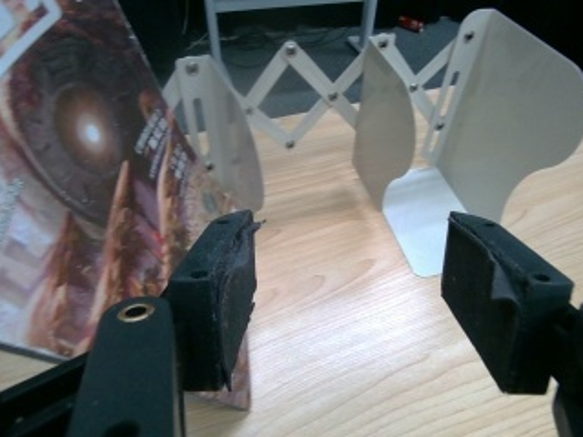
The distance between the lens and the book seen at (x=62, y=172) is 19.2 cm.
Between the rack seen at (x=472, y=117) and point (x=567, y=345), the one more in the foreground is point (x=567, y=345).
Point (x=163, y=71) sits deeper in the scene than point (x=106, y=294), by 159.0 cm.
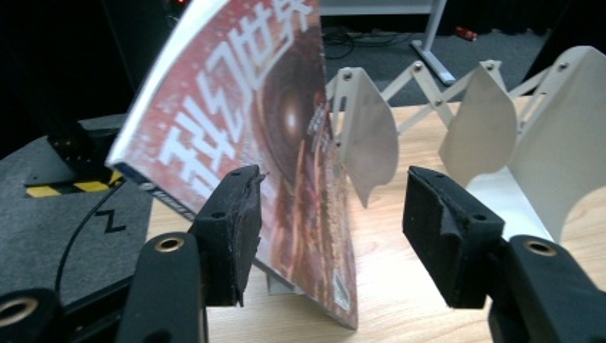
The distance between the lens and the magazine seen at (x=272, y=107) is 20.8 cm.
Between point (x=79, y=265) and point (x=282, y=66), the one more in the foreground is point (x=282, y=66).
